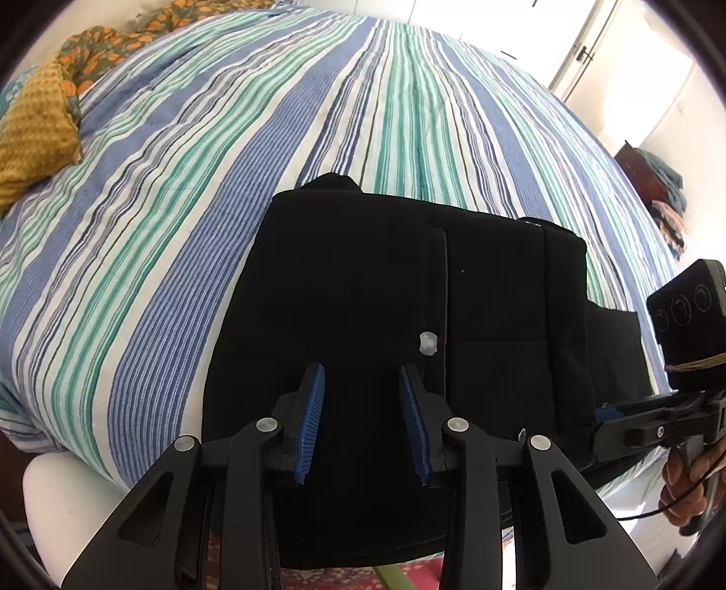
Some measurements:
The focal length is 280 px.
Q: Give the 3D distance separating the surface at x=307, y=82 and the surface at x=374, y=288. [centimetres] Round it. Spell it out.
A: Thirty-eight centimetres
Q: If I'm looking through this camera, how far away is the surface at x=345, y=147? [centimetres] Round it. Spell it out.
A: Twenty-six centimetres
Q: Relative to the camera, is the surface at x=139, y=151 nearer than the surface at x=307, y=82? (yes/no)
A: Yes
Q: More than 20 centimetres between the camera and the surface at x=528, y=121? (yes/no)
A: Yes
Q: What is the depth value of the surface at x=374, y=288? [centimetres] Round it. Spell it out.
A: Fourteen centimetres
Q: please estimate depth for the surface at x=458, y=71
[centimetres] Round it. Spell it out.
A: Fifty-one centimetres
Q: From this vantage point, how far off is the surface at x=346, y=427? [centimetres] Round it. Spell it out.
A: Eleven centimetres
